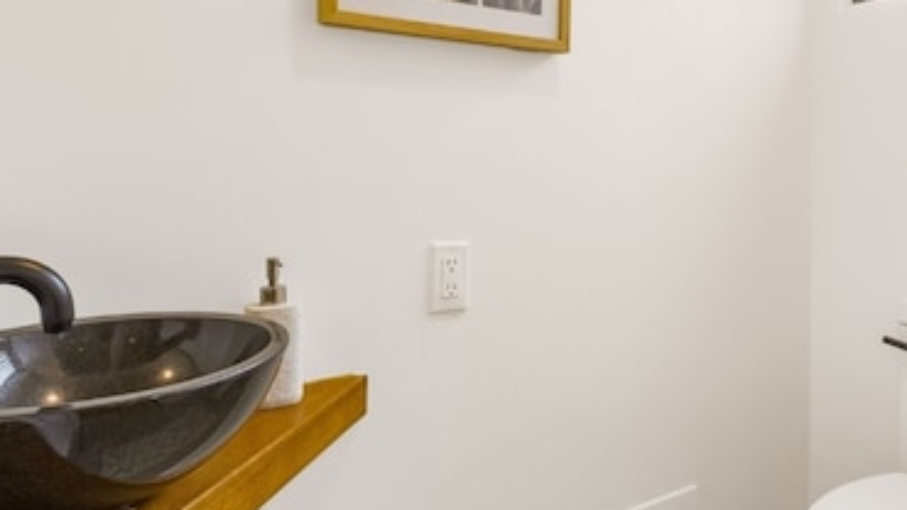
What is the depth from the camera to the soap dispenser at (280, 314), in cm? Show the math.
Edges: (267, 257), (293, 405)
True size across the view ≈ 22.1 cm
Apparent size = √((293 - 267)² + (405 - 257)²) = 150 px
Focal length ≈ 690 px
Depth = focal length · true size / apparent size = 690 · 22.1 / 150 = 101.7 cm
